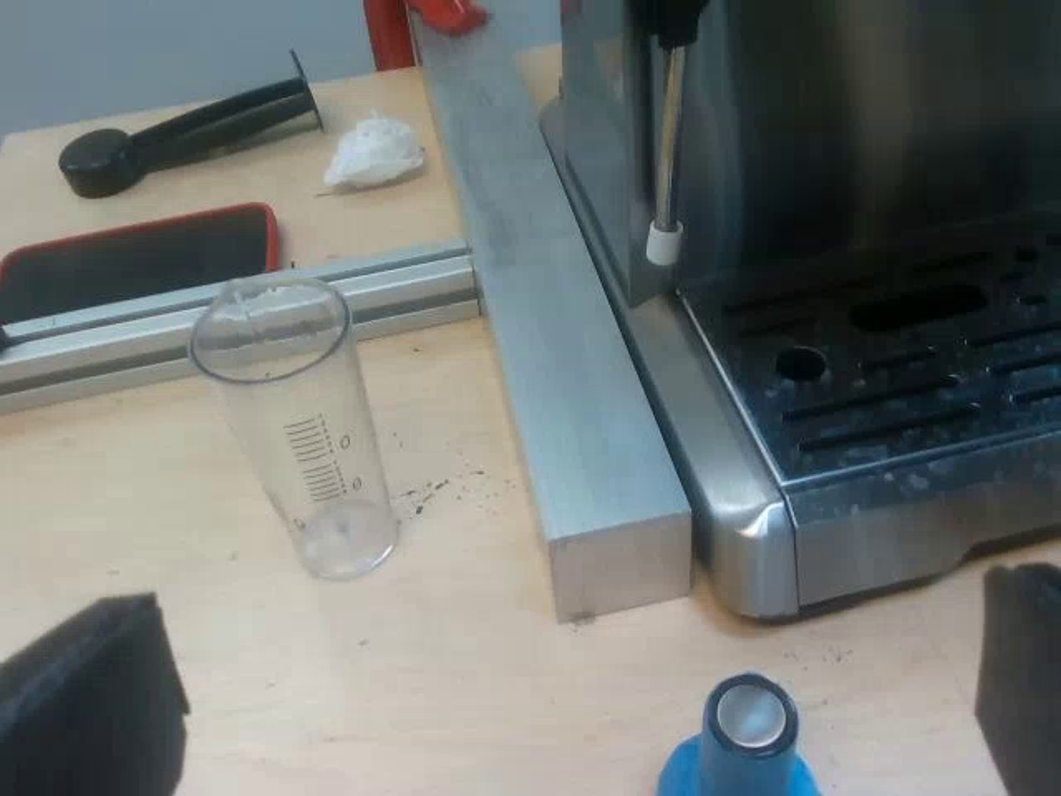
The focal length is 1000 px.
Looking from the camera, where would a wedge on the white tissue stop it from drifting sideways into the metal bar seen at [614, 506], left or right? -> Right.
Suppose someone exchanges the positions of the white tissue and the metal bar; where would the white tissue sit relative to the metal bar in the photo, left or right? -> Right.
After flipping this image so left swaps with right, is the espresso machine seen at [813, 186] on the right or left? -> Left.
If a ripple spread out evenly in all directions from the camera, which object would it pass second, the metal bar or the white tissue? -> The white tissue.
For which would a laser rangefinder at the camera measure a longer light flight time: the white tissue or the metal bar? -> The white tissue.
